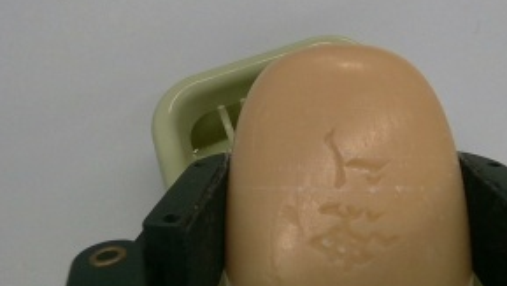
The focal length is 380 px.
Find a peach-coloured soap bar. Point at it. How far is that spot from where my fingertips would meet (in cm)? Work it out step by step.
Where the fingertips would meet: pixel (334, 183), depth ≈ 11.4 cm
Peach-coloured soap bar: pixel (349, 271), depth ≈ 7.1 cm
Forward = object depth - fingertip depth = 7.1 - 11.4 = -4.3 cm
Right of the fingertips ≈ -0.1 cm
Down from the fingertips ≈ 1.4 cm
Straight-line distance = √(forward² + right² + down²) = √((-4.3)² + (-0.1)² + 1.4²) = 4.5 cm
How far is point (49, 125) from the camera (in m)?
0.166
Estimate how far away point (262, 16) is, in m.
0.191
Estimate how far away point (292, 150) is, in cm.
8.0
